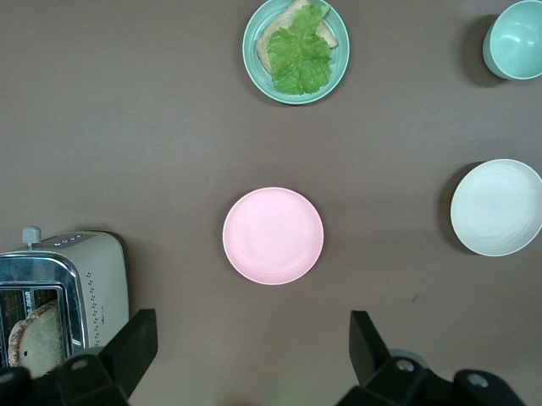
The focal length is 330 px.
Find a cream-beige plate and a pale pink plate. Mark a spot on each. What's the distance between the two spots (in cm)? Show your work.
Cream-beige plate: pixel (497, 208), depth ≈ 66.0 cm
Pale pink plate: pixel (273, 236), depth ≈ 66.9 cm
Difference in the image plane ≈ 45.7 cm
Depth difference = 66.9 − 66.0 = 0.9 cm
Straight-line distance = √(difference in the image plane² + depth difference²) = √(45.7² + 0.9²) = 45.7 cm
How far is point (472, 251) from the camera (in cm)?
68.6
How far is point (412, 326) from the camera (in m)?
0.701
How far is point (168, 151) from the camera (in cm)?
64.4
